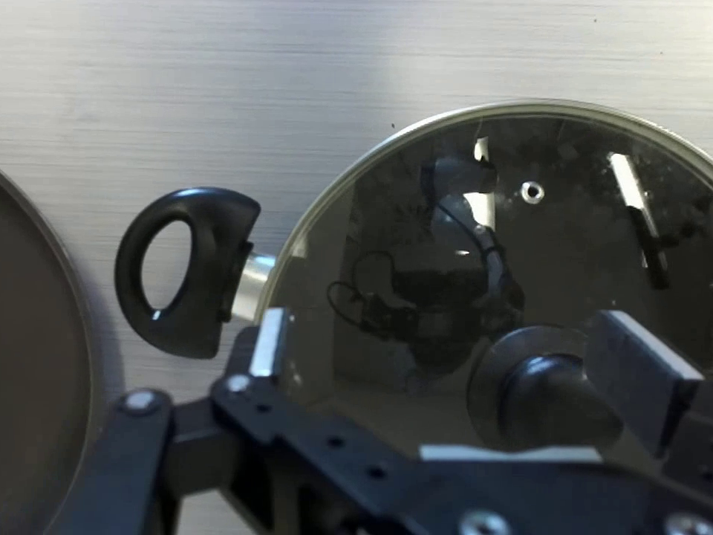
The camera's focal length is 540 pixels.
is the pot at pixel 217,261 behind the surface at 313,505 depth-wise Yep
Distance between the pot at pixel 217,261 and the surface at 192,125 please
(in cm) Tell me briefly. They're about 13.7cm apart.
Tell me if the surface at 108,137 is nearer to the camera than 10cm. Nope
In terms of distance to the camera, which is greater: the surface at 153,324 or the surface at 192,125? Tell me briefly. Looks like the surface at 192,125.
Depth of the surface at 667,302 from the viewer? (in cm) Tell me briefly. Depth: 25.2cm.
